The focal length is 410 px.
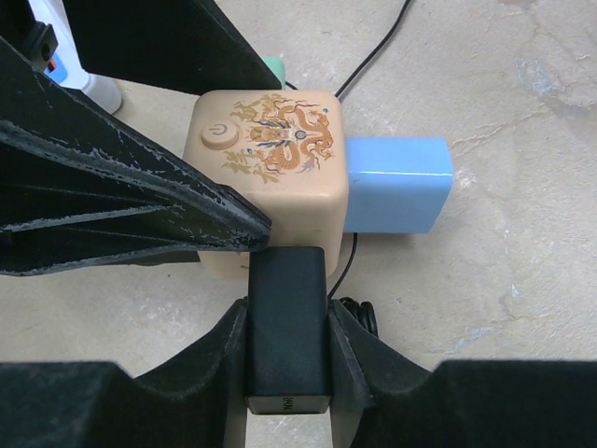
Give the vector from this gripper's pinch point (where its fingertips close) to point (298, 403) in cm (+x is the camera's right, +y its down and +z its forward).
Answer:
(0.3, 2.3, -3.3)

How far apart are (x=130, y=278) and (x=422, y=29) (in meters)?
0.213

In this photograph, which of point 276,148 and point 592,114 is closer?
point 276,148

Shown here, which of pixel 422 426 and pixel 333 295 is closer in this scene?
pixel 422 426

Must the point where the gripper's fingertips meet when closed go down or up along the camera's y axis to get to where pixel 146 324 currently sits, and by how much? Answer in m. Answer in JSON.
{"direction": "down", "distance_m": 0.027}

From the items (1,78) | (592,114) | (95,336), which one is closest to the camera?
(1,78)

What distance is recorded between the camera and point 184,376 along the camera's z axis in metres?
0.073

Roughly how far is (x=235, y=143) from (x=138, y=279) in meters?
0.127

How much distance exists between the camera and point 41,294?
0.237 metres

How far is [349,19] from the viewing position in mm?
231

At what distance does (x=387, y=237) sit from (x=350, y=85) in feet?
0.283

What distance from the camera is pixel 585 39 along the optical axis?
0.203m

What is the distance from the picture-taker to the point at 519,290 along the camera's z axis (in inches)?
7.39

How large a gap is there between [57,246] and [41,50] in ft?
0.239

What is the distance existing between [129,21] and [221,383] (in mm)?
122

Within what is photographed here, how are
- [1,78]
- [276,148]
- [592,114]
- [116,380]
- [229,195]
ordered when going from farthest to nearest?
[592,114] → [276,148] → [229,195] → [1,78] → [116,380]

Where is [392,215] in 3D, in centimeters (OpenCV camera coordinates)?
(3.8, -0.4, 16.5)

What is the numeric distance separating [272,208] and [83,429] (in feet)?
0.327

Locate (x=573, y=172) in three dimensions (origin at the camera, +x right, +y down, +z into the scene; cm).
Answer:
(13.1, -2.5, 19.3)

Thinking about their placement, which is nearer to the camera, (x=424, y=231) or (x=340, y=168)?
(x=340, y=168)

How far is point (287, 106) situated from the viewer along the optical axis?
0.149 meters

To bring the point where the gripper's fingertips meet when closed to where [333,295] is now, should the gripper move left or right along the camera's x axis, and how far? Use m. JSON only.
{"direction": "right", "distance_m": 0.021}

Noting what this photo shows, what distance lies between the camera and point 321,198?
127 mm

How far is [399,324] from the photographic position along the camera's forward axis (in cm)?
19.5

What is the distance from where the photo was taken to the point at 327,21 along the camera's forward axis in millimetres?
233

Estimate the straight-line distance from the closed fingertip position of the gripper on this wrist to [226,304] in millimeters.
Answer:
77

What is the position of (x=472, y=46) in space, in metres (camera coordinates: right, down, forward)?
(0.092, -0.094, 0.214)
